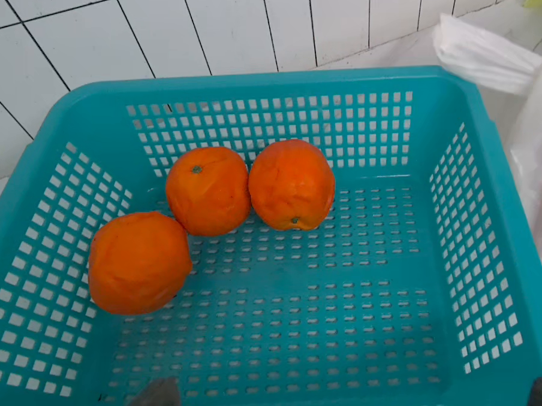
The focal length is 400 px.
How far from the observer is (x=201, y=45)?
1.465 ft

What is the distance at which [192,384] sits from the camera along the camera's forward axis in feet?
1.059

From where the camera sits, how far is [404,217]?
36.2cm

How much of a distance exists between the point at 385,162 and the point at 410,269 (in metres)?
0.100

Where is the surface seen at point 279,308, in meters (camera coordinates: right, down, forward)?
(0.011, 0.079, 0.340)

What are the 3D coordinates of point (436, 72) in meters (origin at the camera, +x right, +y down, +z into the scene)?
(0.141, -0.104, 0.315)

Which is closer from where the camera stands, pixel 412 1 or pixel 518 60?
pixel 518 60

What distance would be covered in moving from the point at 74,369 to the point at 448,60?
35.3cm

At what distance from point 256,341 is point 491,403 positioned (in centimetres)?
17.2

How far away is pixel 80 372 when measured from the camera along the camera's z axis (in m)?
0.328

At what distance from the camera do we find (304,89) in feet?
1.101

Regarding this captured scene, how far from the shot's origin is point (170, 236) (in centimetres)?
32.8

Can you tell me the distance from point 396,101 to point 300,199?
11.7cm

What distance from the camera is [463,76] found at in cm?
30.3

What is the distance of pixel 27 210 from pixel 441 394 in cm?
31.3

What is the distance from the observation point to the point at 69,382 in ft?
1.049

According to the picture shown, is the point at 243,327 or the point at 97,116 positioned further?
the point at 97,116

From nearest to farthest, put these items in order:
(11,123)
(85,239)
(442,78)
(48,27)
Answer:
1. (442,78)
2. (85,239)
3. (48,27)
4. (11,123)

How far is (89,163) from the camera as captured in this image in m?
0.369

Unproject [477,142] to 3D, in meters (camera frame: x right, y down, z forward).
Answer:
(0.153, -0.042, 0.273)

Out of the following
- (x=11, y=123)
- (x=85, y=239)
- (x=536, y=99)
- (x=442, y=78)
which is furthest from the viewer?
(x=11, y=123)

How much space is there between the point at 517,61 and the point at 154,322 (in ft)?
1.144
